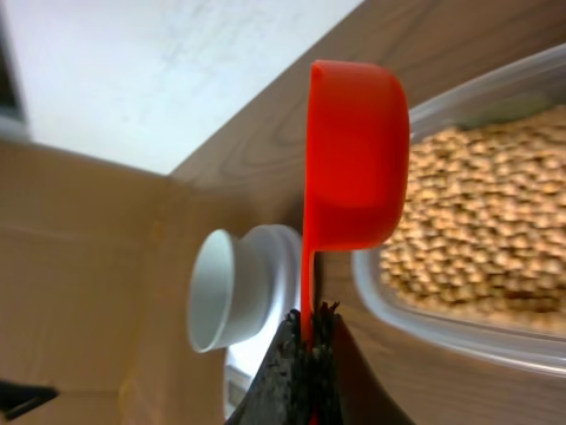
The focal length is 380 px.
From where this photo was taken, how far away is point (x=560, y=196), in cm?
Point (x=560, y=196) sits about 15.5 cm away.
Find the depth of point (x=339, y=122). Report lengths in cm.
It's about 9.7 cm away.
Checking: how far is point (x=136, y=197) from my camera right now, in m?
Around 1.128 m.
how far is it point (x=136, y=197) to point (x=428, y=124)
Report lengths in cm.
Looks like 105.5 cm.
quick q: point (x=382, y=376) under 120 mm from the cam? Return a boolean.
false
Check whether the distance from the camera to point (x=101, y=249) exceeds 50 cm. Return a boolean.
true
